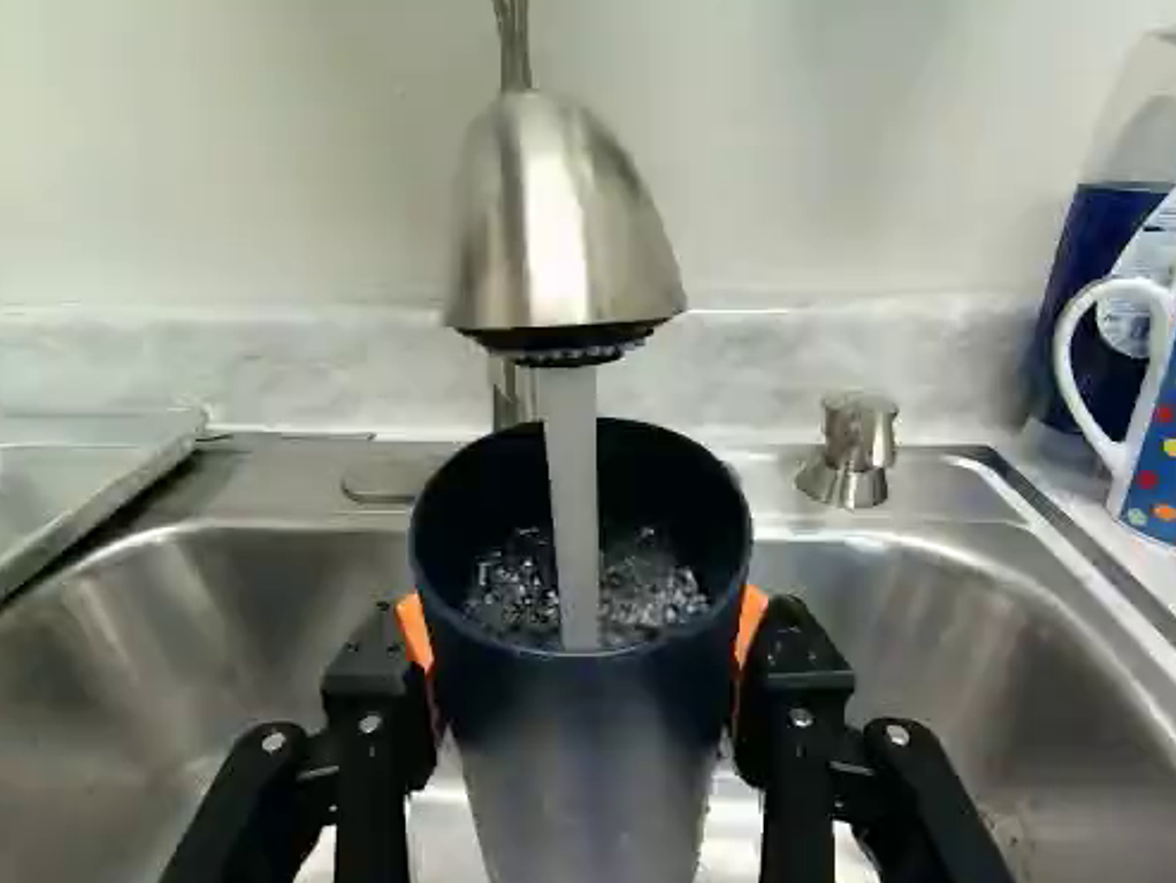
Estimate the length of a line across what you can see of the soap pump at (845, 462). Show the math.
True span: about 6.6 cm
Edges: (836, 504), (862, 395)
Span in the image = sqrt((862 - 836)^2 + (504 - 395)^2) = 112 px
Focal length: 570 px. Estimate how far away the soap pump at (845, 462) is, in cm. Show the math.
Depth = focal length * true span / span in the image = 570 * 6.6 / 112 = 33.6 cm
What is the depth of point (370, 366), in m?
0.432
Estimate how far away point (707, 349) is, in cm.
40.6
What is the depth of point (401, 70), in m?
0.354
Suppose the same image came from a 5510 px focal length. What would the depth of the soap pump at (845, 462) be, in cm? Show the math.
Depth = focal length * true span / span in the image = 5510 * 6.6 / 112 = 324.7 cm
